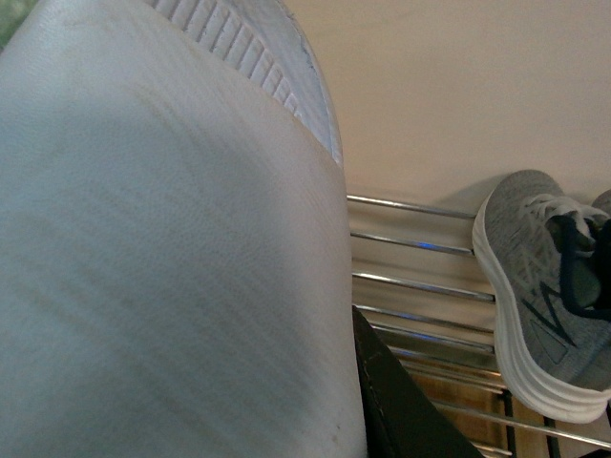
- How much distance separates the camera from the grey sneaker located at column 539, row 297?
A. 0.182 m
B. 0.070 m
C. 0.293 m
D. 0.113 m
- C
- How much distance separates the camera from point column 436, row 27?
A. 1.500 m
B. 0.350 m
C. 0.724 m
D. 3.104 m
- B
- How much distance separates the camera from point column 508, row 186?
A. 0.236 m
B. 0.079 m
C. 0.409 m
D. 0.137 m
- C
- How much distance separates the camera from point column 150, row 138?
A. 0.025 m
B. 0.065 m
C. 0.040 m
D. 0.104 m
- B
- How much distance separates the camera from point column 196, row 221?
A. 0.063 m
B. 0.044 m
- A
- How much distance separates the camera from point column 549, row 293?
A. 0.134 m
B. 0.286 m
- B
